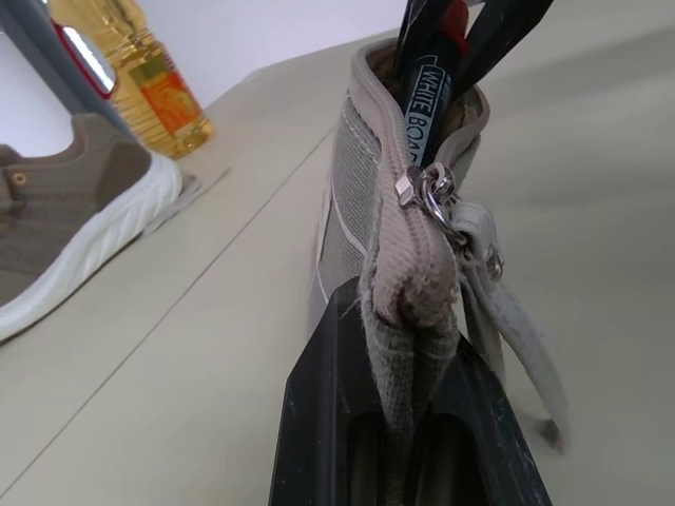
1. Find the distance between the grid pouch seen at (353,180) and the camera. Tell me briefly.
Roughly 4.7 inches from the viewpoint.
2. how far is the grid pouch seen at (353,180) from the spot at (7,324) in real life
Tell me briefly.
About 13.9 inches, straight-line.
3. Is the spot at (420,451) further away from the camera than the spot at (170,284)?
Nope
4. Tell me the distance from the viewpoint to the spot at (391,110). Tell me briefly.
About 4.1 inches.
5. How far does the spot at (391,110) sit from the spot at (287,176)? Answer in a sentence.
It comes to 10.9 inches.
